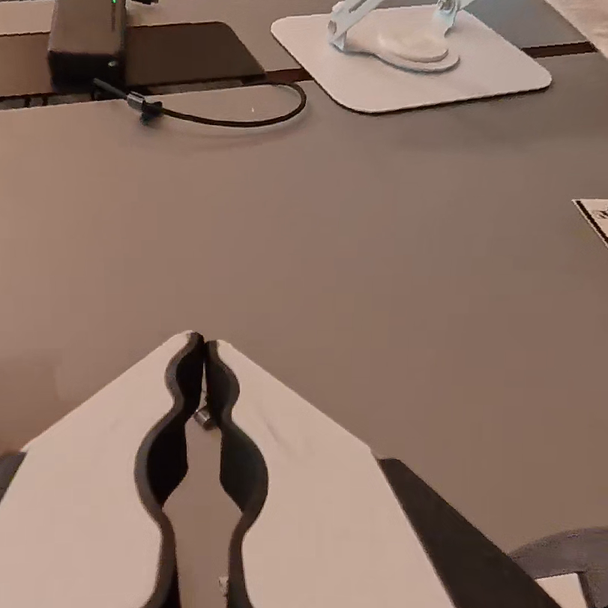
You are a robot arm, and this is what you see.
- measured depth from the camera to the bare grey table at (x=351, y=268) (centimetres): 39.6
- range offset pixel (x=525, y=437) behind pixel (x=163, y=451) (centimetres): 23.1
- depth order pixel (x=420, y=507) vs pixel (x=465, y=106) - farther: pixel (x=465, y=106)
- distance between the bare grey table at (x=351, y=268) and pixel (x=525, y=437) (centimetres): 14.3
